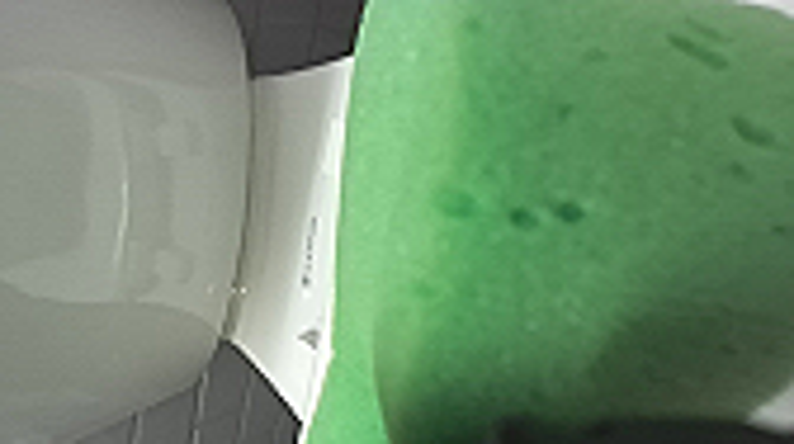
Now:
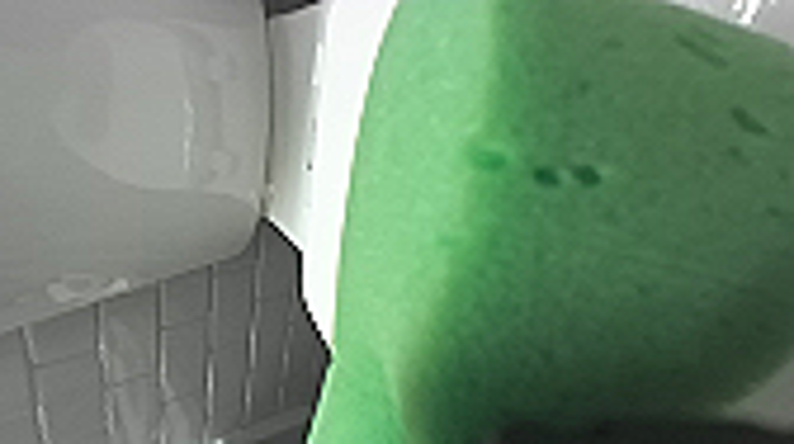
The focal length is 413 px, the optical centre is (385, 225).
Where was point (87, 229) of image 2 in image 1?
out of view
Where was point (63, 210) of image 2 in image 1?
out of view
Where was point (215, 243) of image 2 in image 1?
[149, 381]
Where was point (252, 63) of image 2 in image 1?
[225, 133]
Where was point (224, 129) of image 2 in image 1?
[177, 224]
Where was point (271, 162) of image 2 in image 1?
[241, 264]
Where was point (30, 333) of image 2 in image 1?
out of view
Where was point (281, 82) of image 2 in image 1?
[262, 159]
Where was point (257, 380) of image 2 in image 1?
out of view
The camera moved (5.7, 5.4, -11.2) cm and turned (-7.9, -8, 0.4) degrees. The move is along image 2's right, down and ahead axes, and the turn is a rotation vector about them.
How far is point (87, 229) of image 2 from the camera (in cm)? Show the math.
In image 1: out of view, so can't triangulate
Depth ≈ 35.4 cm
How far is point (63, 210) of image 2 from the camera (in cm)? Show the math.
In image 1: out of view, so can't triangulate
Depth ≈ 33.4 cm
